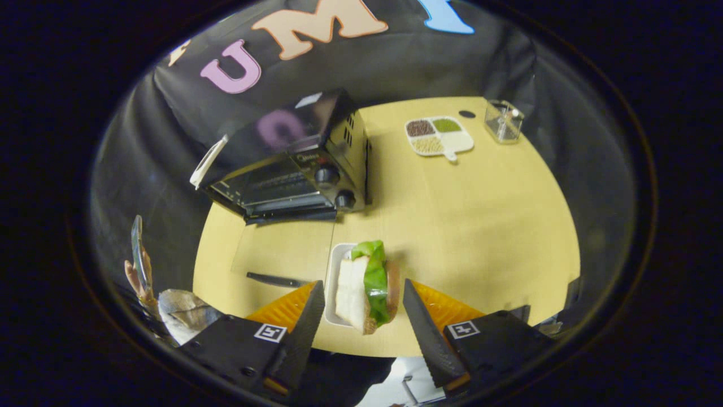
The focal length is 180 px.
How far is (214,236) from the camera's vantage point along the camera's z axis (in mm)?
476

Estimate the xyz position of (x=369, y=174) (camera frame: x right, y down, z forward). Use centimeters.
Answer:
(0.8, -9.3, 41.2)

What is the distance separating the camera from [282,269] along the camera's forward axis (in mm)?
342

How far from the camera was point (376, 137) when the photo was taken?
483 mm

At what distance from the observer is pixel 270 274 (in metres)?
0.342

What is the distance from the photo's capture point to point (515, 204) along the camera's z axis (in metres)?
0.278

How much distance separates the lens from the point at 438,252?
282 millimetres

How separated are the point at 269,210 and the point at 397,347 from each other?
1.313ft

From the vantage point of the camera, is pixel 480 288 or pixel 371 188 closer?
pixel 480 288

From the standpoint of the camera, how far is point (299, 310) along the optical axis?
0.091 metres

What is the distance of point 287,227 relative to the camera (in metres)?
0.397

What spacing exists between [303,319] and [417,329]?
0.228ft

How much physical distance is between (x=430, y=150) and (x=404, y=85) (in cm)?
34.8

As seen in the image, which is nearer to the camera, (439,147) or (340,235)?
(340,235)

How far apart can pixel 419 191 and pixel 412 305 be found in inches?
11.13

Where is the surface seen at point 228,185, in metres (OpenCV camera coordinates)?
(-0.315, -0.066, 0.336)

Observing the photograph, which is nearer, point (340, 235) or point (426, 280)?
point (426, 280)
